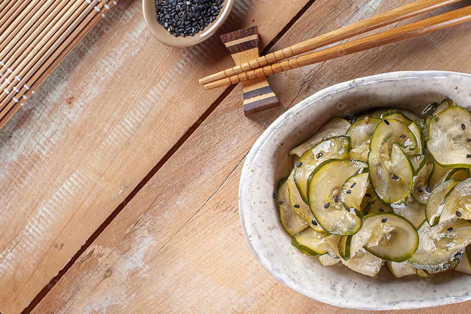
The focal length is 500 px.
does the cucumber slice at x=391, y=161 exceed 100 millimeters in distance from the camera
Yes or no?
yes
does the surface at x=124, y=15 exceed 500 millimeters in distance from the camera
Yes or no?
no
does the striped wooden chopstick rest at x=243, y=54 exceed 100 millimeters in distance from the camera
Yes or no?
yes
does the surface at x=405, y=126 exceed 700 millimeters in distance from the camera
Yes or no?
no
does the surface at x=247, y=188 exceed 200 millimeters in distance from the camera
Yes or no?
yes
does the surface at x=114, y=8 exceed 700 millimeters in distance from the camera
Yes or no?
no
